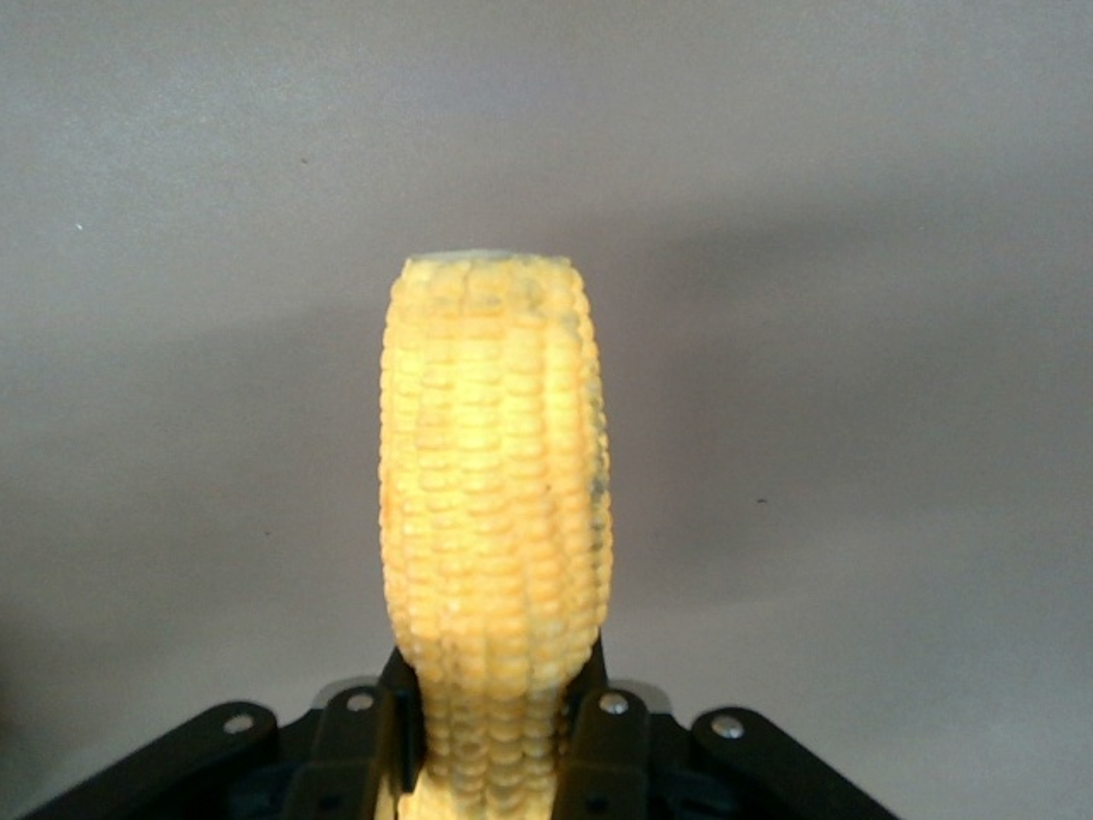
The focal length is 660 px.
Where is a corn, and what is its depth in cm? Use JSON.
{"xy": [496, 503], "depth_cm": 11.5}
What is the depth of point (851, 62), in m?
0.230
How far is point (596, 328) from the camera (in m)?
0.258
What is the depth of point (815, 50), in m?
0.228
